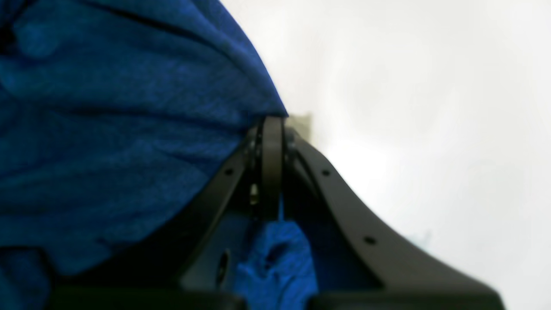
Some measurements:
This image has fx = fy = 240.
What's the range from the camera to the table near (409,107) (centimeters)? Roughly is fine. Just the number. If something is missing from the image, reply can't see it.
Answer:
12
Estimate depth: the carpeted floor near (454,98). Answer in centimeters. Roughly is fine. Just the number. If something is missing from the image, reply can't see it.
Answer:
can't see it
